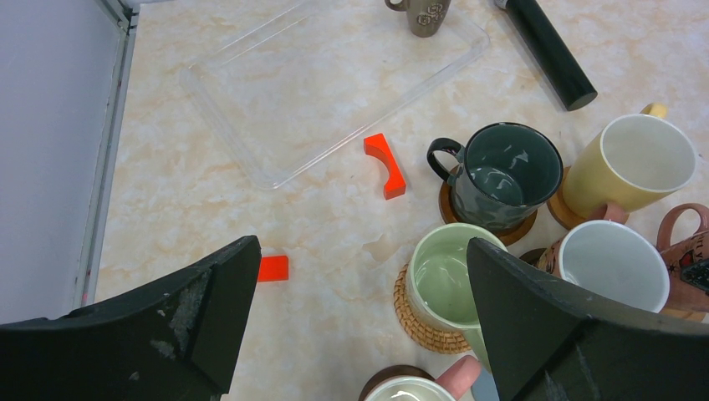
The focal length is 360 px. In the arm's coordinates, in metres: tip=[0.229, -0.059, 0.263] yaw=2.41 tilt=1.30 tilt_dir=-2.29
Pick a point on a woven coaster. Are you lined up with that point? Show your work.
Woven coaster: pixel (441, 342)
Spot straight below the gripper: (371, 319)
Error right in the picture ≈ 0.070 m
Error up in the picture ≈ -0.021 m
Picture right, in the arm's axes = (cos(yaw), sin(yaw)) = (cos(2.41), sin(2.41)) = (-0.744, 0.668)
Picture up, in the arm's axes = (-sin(yaw), cos(yaw)) = (-0.668, -0.744)
Move = error right * picture right + error up * picture up = 0.070 * (-0.744, 0.668) + (-0.021) * (-0.668, -0.744) = (-0.038, 0.062) m
Goal = tip + move = (0.229, -0.059) + (-0.038, 0.062) = (0.191, 0.003) m
Distance to move = sqrt((-0.038)^2 + 0.062^2) = 0.073 m
Lined up (within 0.02 m)? 0.073 >= 0.02, so no
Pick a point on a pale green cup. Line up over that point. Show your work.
Pale green cup: pixel (439, 292)
Spot straight below the gripper: (371, 319)
Error right in the picture ≈ 0.071 m
Error up in the picture ≈ 0.026 m
Picture right, in the arm's axes = (cos(yaw), sin(yaw)) = (cos(2.41), sin(2.41)) = (-0.744, 0.668)
Picture up, in the arm's axes = (-sin(yaw), cos(yaw)) = (-0.668, -0.744)
Move = error right * picture right + error up * picture up = 0.071 * (-0.744, 0.668) + 0.026 * (-0.668, -0.744) = (-0.070, 0.028) m
Goal = tip + move = (0.229, -0.059) + (-0.070, 0.028) = (0.159, -0.031) m
Distance to move = sqrt((-0.070)^2 + 0.028^2) = 0.075 m
Lined up to begin with (within 0.02 m)? 0.075 >= 0.02, so no
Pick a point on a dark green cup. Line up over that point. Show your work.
Dark green cup: pixel (506, 180)
Spot straight below the gripper: (371, 319)
Error right in the picture ≈ 0.156 m
Error up in the picture ≈ 0.151 m
Picture right, in the arm's axes = (cos(yaw), sin(yaw)) = (cos(2.41), sin(2.41)) = (-0.744, 0.668)
Picture up, in the arm's axes = (-sin(yaw), cos(yaw)) = (-0.668, -0.744)
Move = error right * picture right + error up * picture up = 0.156 * (-0.744, 0.668) + 0.151 * (-0.668, -0.744) = (-0.217, -0.008) m
Goal = tip + move = (0.229, -0.059) + (-0.217, -0.008) = (0.012, -0.067) m
Distance to move = sqrt((-0.217)^2 + (-0.008)^2) = 0.217 m
Lined up to begin with (within 0.02 m)? 0.217 >= 0.02, so no
